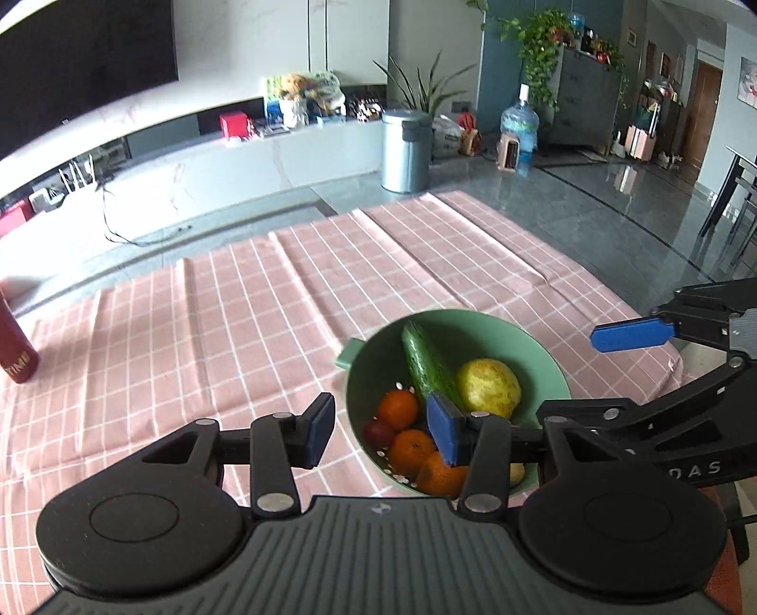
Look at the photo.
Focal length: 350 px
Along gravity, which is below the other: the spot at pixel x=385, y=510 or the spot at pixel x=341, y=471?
spot at pixel x=341, y=471
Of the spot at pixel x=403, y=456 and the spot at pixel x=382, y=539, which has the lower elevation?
spot at pixel x=403, y=456
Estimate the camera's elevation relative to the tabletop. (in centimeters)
31.1
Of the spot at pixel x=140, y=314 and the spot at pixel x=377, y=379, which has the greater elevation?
spot at pixel x=377, y=379
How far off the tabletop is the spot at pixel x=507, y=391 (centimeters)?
5.6
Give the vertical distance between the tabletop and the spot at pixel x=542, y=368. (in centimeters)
6.5
